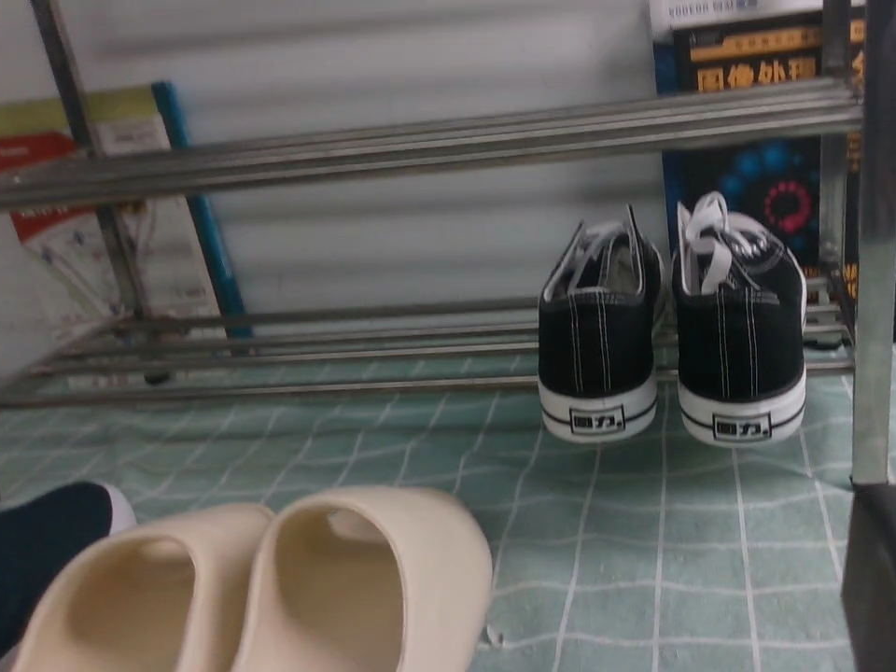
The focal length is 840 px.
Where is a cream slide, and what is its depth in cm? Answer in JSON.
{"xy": [370, 591], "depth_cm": 47.1}
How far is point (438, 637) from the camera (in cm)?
39.9
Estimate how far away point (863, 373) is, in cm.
49.7
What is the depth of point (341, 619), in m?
0.453
